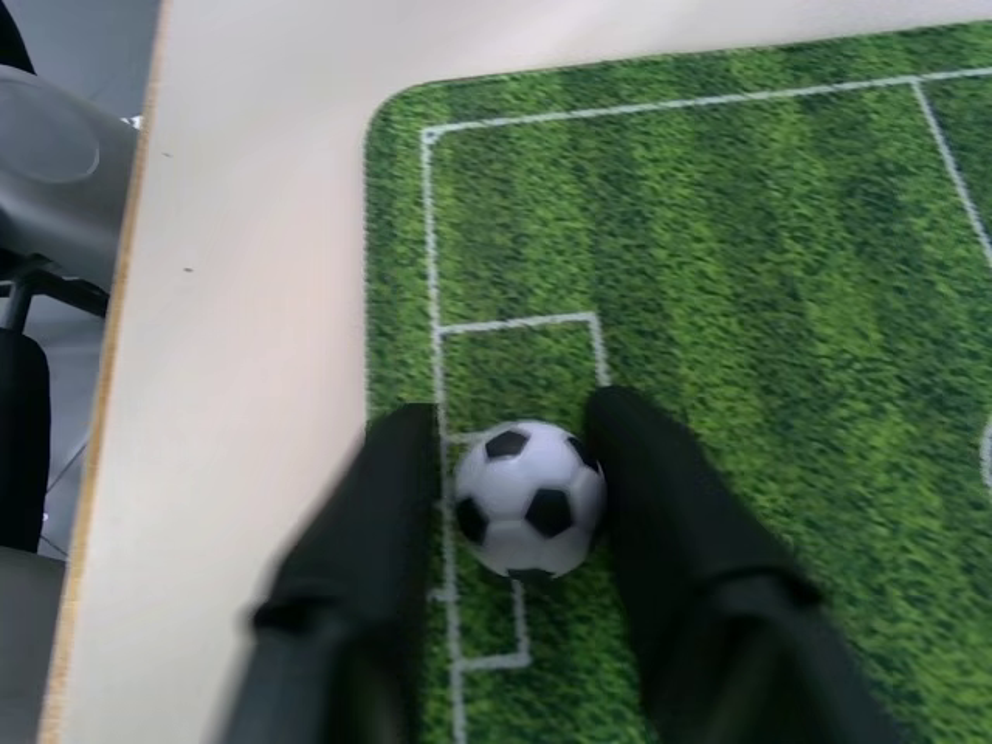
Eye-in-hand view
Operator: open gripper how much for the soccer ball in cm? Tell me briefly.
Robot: To fit around the soccer ball, the fingers should spread 2.1 cm.
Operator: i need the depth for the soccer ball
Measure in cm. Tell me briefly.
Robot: The soccer ball has a depth from the camera of 8.1 cm.
